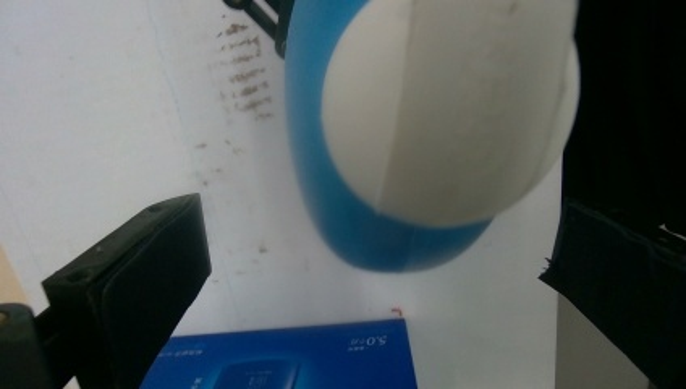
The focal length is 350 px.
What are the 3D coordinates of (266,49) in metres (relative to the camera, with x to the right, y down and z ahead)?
(-0.058, -0.110, 0.264)

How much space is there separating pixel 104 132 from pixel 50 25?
84 millimetres

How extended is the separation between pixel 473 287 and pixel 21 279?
427 mm

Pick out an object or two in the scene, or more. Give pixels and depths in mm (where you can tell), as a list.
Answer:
- white cap (445, 104)
- blue box (283, 362): 291 mm

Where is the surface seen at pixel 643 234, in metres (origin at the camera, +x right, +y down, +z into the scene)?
(0.060, 0.008, 0.070)

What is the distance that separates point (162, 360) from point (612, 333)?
1.135ft

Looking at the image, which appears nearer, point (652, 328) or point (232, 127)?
point (652, 328)

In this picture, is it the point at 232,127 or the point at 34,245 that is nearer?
the point at 232,127

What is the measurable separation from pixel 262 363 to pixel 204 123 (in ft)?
0.668

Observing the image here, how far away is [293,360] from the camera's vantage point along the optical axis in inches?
11.51

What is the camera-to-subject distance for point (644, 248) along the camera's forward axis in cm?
6.7

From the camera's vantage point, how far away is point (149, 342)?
0.230ft

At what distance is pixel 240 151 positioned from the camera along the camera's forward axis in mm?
288

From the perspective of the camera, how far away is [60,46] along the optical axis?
27.0 centimetres

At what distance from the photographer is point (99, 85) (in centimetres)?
27.7

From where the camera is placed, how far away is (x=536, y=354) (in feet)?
1.101

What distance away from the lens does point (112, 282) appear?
0.060 meters

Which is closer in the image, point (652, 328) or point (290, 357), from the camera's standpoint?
point (652, 328)
